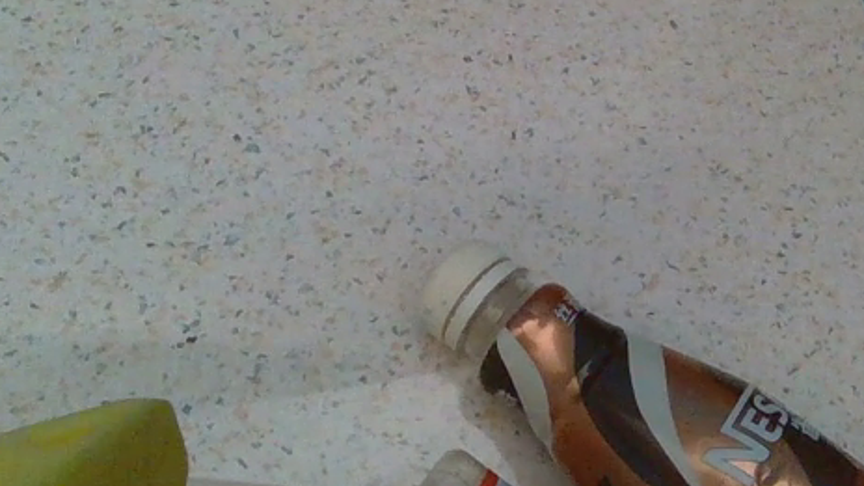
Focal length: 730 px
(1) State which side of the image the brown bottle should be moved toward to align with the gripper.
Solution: Left
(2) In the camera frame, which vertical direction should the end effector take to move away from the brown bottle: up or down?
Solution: Up
